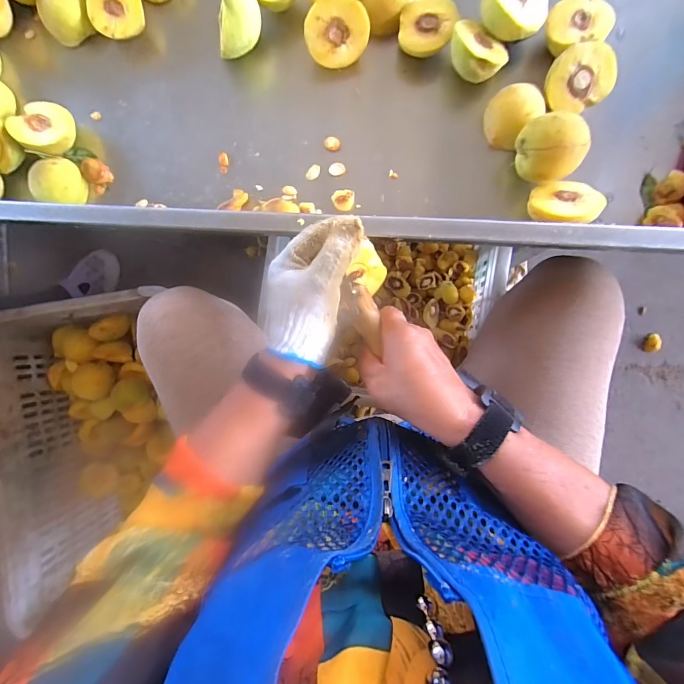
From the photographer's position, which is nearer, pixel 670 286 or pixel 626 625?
pixel 626 625

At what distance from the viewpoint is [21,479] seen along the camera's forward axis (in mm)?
640

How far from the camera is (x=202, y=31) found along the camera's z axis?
0.440m

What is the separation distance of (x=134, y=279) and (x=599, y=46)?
2.965 ft

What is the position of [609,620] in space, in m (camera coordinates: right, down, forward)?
(0.170, 0.177, 0.232)

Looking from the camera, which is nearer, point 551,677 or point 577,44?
point 551,677

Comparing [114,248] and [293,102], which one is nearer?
[293,102]

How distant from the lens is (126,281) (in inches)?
33.67

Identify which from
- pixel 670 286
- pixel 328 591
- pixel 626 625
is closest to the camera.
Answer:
pixel 328 591

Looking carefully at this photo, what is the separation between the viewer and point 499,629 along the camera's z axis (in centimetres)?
14.6

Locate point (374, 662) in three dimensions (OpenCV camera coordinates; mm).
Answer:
(14, 135, 154)

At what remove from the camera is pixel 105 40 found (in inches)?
16.99

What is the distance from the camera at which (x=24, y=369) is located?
663mm

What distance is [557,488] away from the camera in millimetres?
246

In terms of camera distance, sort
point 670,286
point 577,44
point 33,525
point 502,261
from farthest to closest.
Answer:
point 670,286
point 33,525
point 502,261
point 577,44

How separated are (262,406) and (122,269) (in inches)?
28.82

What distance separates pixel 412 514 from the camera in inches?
9.64

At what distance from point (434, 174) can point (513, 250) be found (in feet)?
0.592

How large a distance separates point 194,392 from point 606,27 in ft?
1.830

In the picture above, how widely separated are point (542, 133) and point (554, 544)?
1.145 ft

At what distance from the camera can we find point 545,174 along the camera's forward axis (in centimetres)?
36.3

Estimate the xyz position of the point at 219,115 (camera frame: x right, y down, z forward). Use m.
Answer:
(-0.142, -0.263, 0.426)

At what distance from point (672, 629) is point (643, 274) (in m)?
0.754
